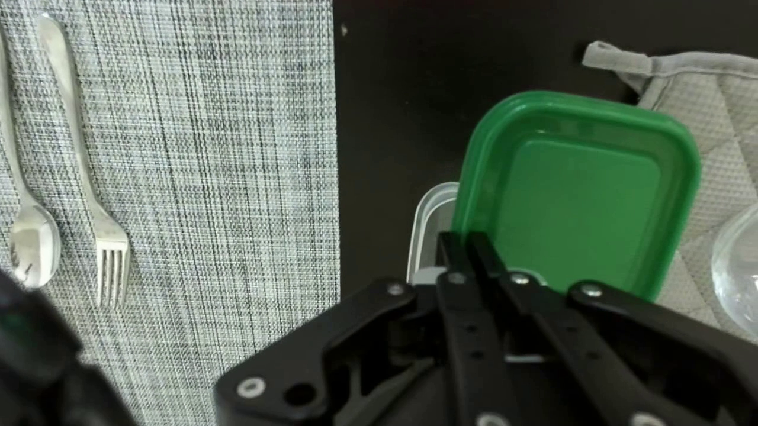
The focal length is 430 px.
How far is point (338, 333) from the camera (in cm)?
10.1
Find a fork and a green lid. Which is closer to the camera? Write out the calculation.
Fork: pixel (83, 153), depth: about 26.0 cm
Green lid: pixel (583, 200), depth: about 16.6 cm
Depths: 16.6 < 26.0
Closer: green lid
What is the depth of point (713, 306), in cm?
29.2
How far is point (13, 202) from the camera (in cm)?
28.2
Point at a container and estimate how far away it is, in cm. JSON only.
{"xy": [421, 231], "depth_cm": 26.1}
